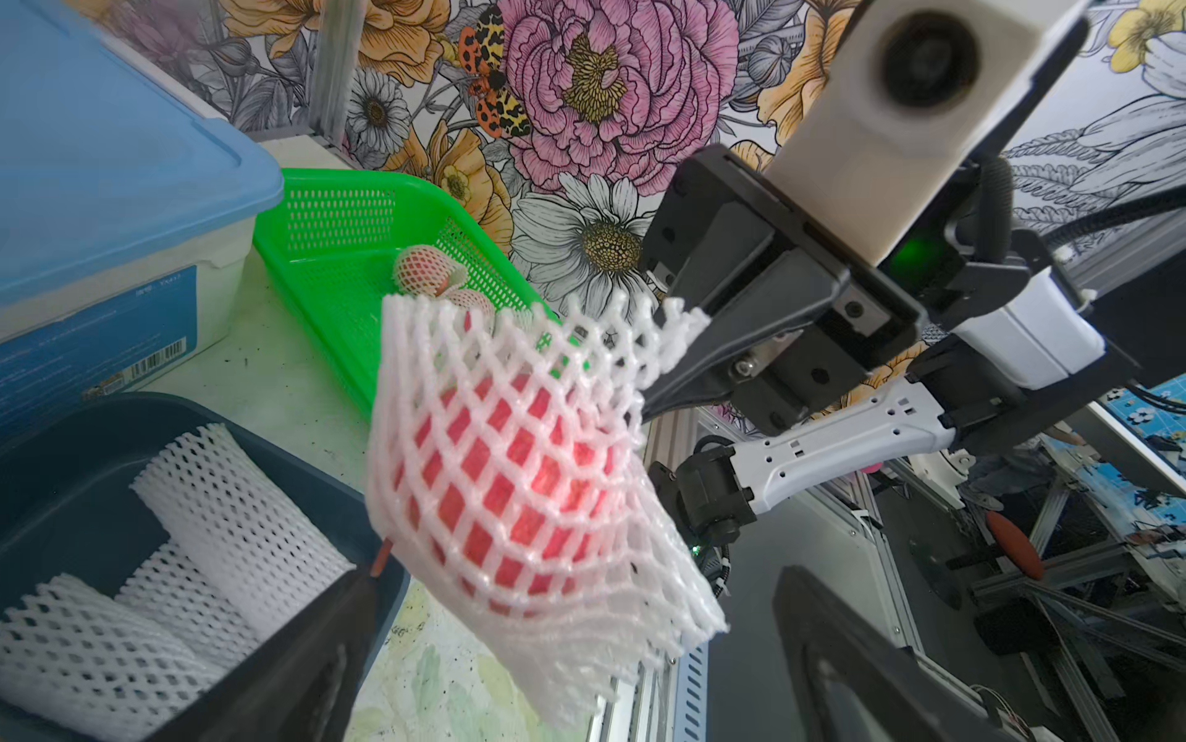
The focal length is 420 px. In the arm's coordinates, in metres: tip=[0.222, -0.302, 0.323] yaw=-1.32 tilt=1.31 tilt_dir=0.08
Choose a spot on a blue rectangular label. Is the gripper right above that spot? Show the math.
Blue rectangular label: pixel (125, 336)
Where the gripper would land: (339, 736)
Offset right in the image ~ -0.227 m
Offset up in the image ~ 0.189 m
Image right, in the arm's axes = (cos(yaw), sin(yaw)) = (cos(-1.32), sin(-1.32)) = (0.248, -0.969)
Image up, in the arm's axes = (-sin(yaw), cos(yaw)) = (0.969, 0.248)
Move = offset right * image right + offset up * image up = -0.227 * (0.248, -0.969) + 0.189 * (0.969, 0.248) = (0.127, 0.267) m
New position = tip + move = (0.222, -0.302) + (0.127, 0.267) = (0.349, -0.035) m
Distance to move = sqrt(0.127**2 + 0.267**2) = 0.296 m
Lined up (within 0.02 m)? 0.296 >= 0.02, so no
